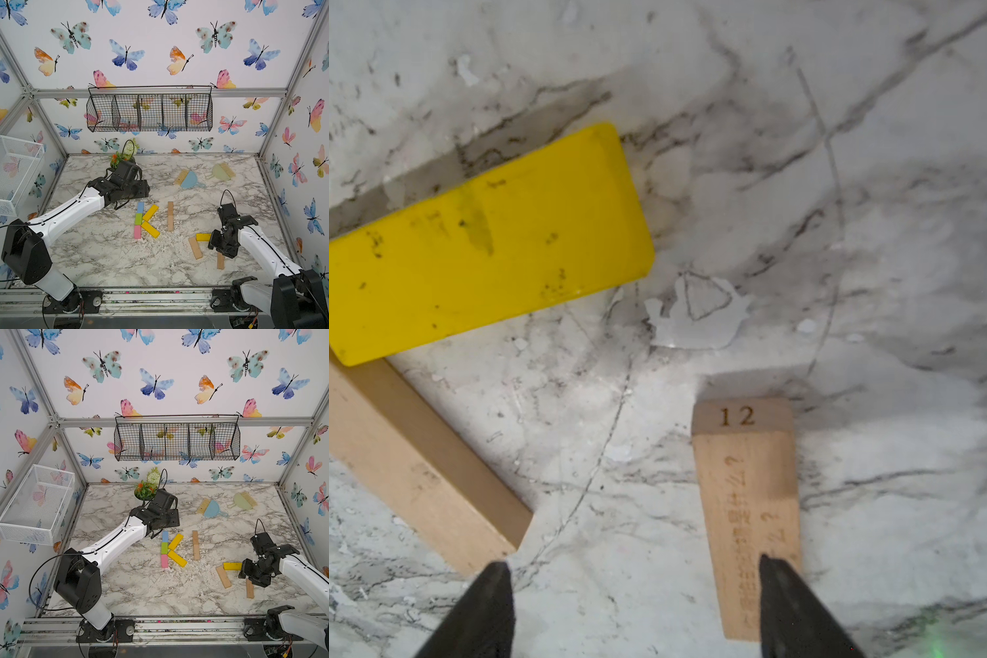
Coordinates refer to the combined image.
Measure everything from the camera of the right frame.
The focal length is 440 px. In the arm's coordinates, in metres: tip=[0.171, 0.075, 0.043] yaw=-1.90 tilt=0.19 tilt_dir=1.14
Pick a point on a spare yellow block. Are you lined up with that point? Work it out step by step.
Spare yellow block: pixel (467, 247)
Where the gripper would land: (653, 457)
Gap right in the picture ~ -0.042 m
Gap up in the picture ~ 0.061 m
Picture right, in the arm's axes = (cos(yaw), sin(yaw)) = (cos(-1.90), sin(-1.90)) = (-0.323, -0.946)
Picture up, in the arm's axes = (-sin(yaw), cos(yaw)) = (0.946, -0.323)
Move = gap right * picture right + gap up * picture up = -0.042 * (-0.323, -0.946) + 0.061 * (0.946, -0.323) = (0.071, 0.020) m
New position = tip + move = (0.171, 0.075) + (0.071, 0.020) = (0.242, 0.095) m
Distance to move = sqrt(0.071**2 + 0.020**2) = 0.074 m
Lined up (within 0.02 m)? 0.074 >= 0.02, so no
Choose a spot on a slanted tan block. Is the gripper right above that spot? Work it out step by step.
Slanted tan block: pixel (394, 445)
Where the gripper would land: (653, 457)
Gap right in the picture ~ -0.077 m
Gap up in the picture ~ 0.002 m
Picture right, in the arm's axes = (cos(yaw), sin(yaw)) = (cos(-1.90), sin(-1.90)) = (-0.323, -0.946)
Picture up, in the arm's axes = (-sin(yaw), cos(yaw)) = (0.946, -0.323)
Move = gap right * picture right + gap up * picture up = -0.077 * (-0.323, -0.946) + 0.002 * (0.946, -0.323) = (0.027, 0.072) m
New position = tip + move = (0.171, 0.075) + (0.027, 0.072) = (0.198, 0.147) m
Distance to move = sqrt(0.027**2 + 0.072**2) = 0.077 m
Lined up (within 0.02 m)? 0.077 >= 0.02, so no
